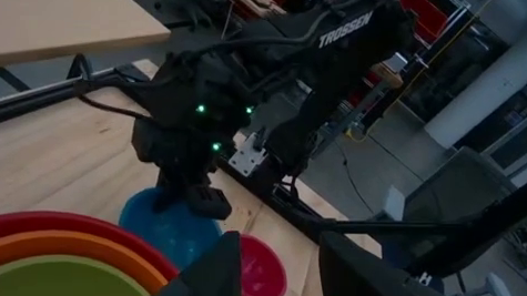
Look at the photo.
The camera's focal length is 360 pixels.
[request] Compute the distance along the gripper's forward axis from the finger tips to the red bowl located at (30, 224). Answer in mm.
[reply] 189 mm
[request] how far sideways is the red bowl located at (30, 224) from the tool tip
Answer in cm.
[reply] left 20.8 cm
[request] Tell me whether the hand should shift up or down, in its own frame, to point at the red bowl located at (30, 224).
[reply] down
